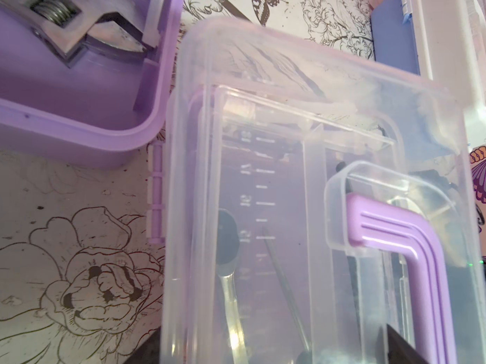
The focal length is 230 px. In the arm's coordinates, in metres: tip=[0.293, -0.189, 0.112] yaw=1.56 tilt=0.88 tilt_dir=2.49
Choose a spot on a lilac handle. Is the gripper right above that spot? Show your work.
Lilac handle: at (383, 226)
Going straight down, the gripper lands at: (193, 297)
Gap right in the picture ~ 0.023 m
Gap up in the picture ~ 0.040 m
Picture right, in the arm's axes = (cos(yaw), sin(yaw)) = (cos(1.56), sin(1.56)) = (0.011, 1.000)
Picture up, in the arm's axes = (-sin(yaw), cos(yaw)) = (-1.000, 0.011)
Move = gap right * picture right + gap up * picture up = 0.023 * (0.011, 1.000) + 0.040 * (-1.000, 0.011) = (-0.040, 0.023) m
New position = tip + move = (0.293, -0.189) + (-0.040, 0.023) = (0.253, -0.166) m
Distance to move = sqrt((-0.040)**2 + 0.023**2) = 0.046 m
Lined up (within 0.02 m)? 0.046 >= 0.02, so no
